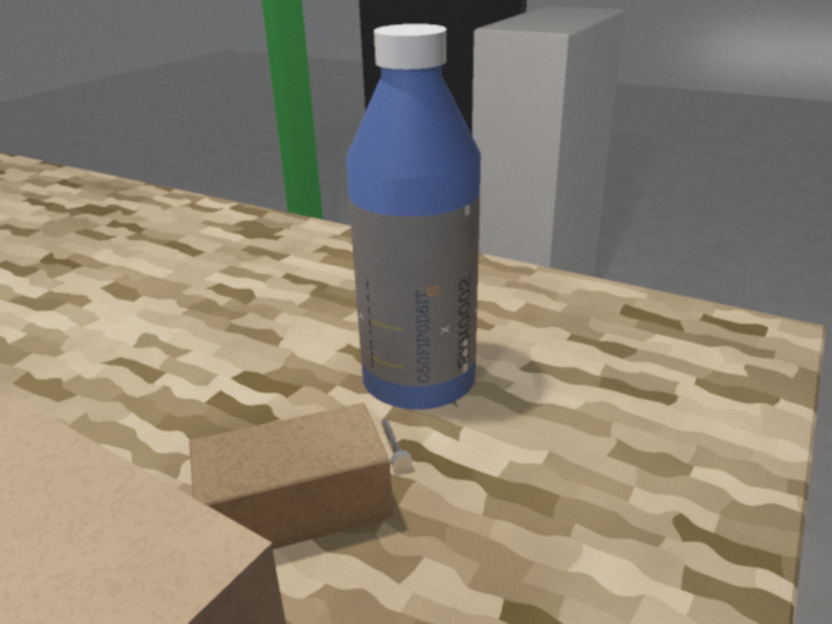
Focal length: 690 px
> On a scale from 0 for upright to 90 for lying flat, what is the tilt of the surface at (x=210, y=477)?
~90°
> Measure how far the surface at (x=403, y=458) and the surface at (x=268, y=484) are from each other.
~69 mm
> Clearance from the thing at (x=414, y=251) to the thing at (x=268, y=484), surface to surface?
~39 mm
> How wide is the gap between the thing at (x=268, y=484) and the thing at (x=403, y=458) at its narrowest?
~7 mm
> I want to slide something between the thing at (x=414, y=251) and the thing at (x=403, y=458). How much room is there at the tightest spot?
~17 mm
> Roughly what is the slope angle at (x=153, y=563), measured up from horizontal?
~0°
